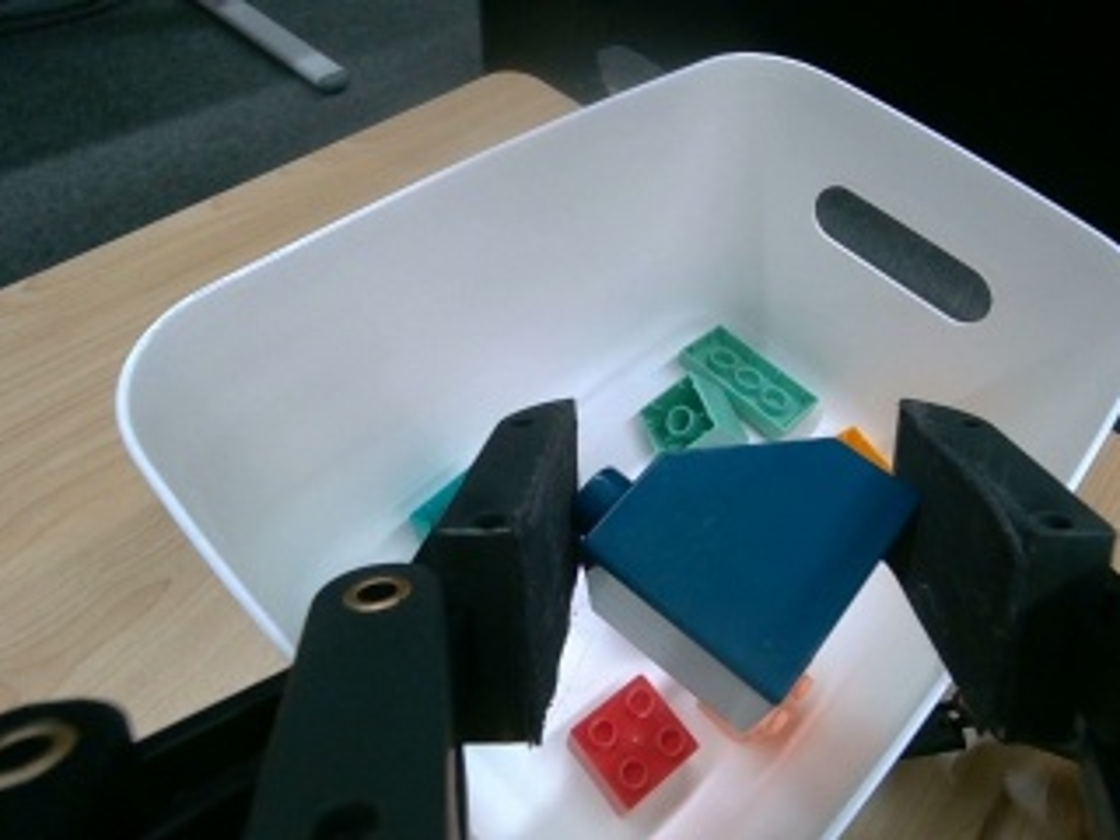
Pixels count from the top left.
Were the two exactly the same model, which would appear tinier in this gripper's view, the red brick at pixel 631,740 or the dark blue sloped brick at pixel 743,558? -> the red brick
In pixel coordinates with the origin at the top-left and y increasing downward, which has the larger y value: the red brick at pixel 631,740 or the dark blue sloped brick at pixel 743,558? -> the red brick
If this image loads line by line from the top down, which of the red brick at pixel 631,740 or the dark blue sloped brick at pixel 743,558 appears on screen first? -> the dark blue sloped brick
